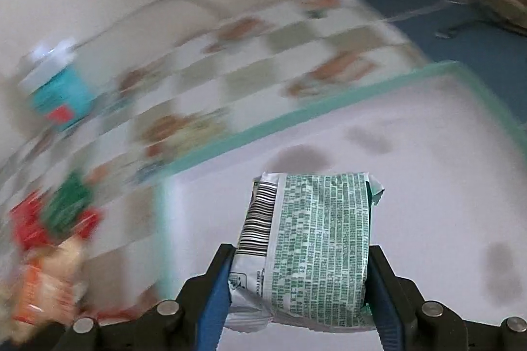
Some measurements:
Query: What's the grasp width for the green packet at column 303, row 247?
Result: 0.05 meters
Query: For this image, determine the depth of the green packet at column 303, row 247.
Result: 0.11 meters
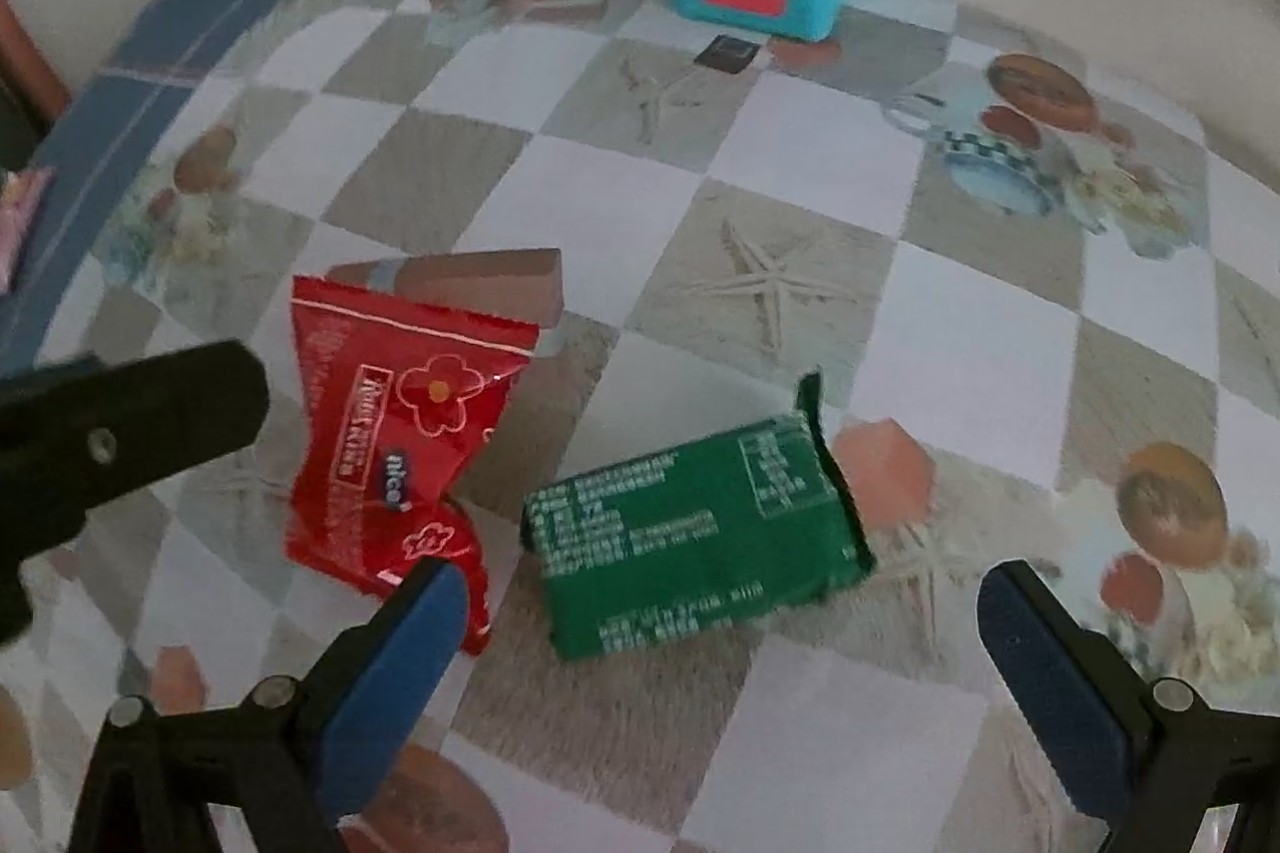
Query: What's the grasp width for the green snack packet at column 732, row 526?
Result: 0.04 meters
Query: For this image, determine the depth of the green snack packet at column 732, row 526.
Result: 0.13 meters
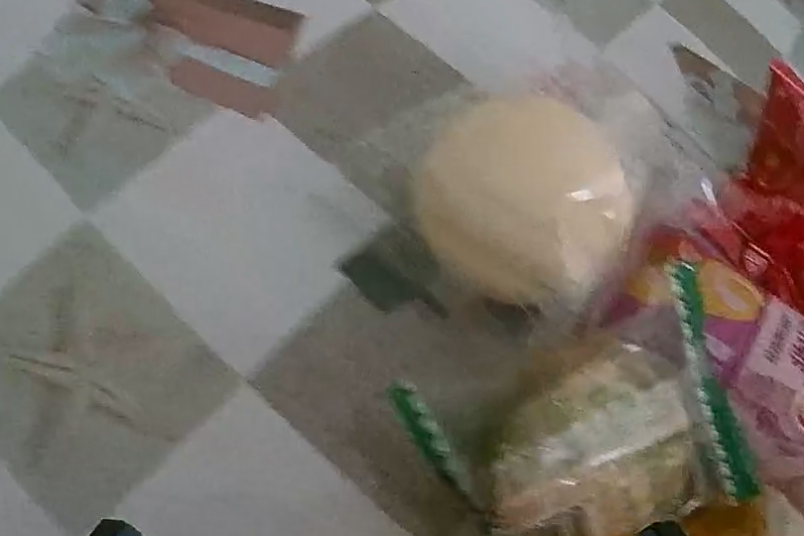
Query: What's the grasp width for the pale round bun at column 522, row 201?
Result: 0.05 meters
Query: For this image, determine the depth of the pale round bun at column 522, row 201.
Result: 0.14 meters
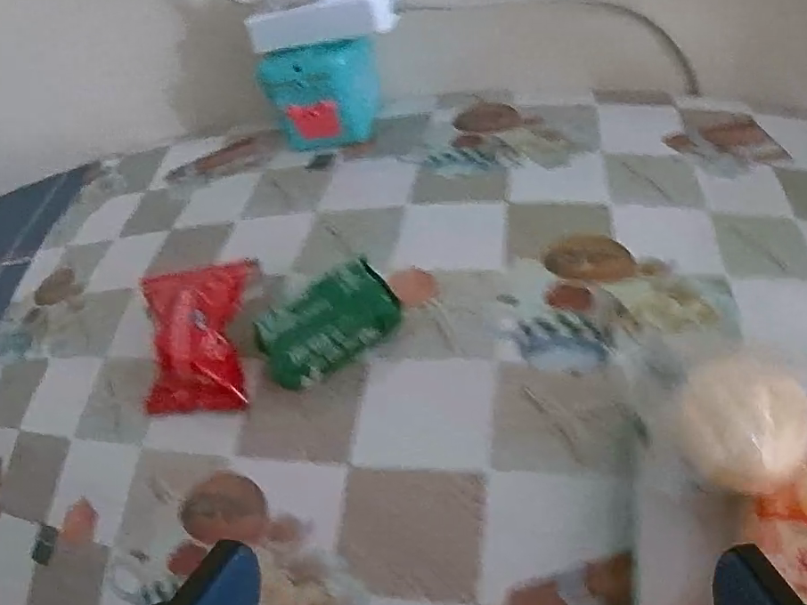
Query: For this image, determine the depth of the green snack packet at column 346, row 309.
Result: 0.28 meters
